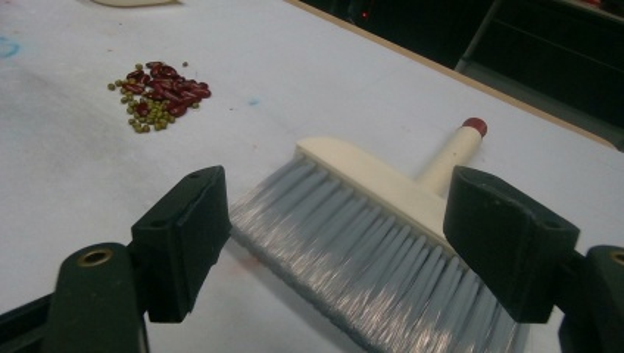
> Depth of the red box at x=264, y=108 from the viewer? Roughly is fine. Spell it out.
Can't see any red box.
